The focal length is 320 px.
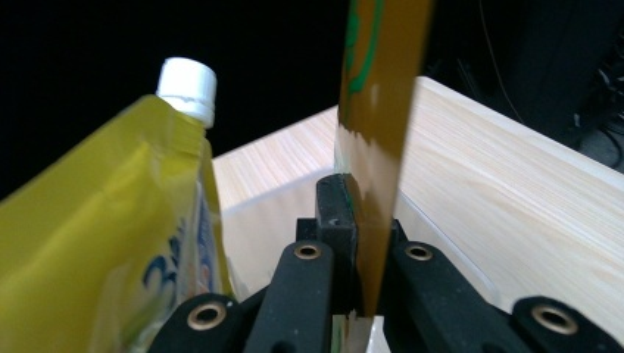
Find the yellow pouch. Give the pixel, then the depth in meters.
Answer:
(111, 221), 0.076 meters

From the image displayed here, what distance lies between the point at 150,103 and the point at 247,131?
834 mm

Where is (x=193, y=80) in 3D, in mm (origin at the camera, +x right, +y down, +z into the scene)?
(-44, -36, 118)

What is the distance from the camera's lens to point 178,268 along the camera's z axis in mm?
95

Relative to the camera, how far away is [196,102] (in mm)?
118

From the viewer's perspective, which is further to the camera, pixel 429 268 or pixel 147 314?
pixel 147 314

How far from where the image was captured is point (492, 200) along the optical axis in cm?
29.6

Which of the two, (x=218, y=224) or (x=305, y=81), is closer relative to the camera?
(x=218, y=224)

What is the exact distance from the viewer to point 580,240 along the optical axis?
25.5 centimetres

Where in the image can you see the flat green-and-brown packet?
(376, 147)

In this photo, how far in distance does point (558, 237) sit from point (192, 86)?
0.972 ft

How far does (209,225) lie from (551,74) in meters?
1.292

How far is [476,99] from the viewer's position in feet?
4.140

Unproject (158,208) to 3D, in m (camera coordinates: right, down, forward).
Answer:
(-0.045, 0.009, 0.093)

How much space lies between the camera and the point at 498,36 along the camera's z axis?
43.94 inches

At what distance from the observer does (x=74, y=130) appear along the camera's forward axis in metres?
0.700

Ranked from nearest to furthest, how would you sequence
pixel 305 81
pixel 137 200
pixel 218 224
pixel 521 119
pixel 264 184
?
pixel 137 200
pixel 218 224
pixel 264 184
pixel 305 81
pixel 521 119

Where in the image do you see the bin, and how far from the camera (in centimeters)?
[256,221], 22.0 centimeters

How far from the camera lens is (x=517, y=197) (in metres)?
0.294
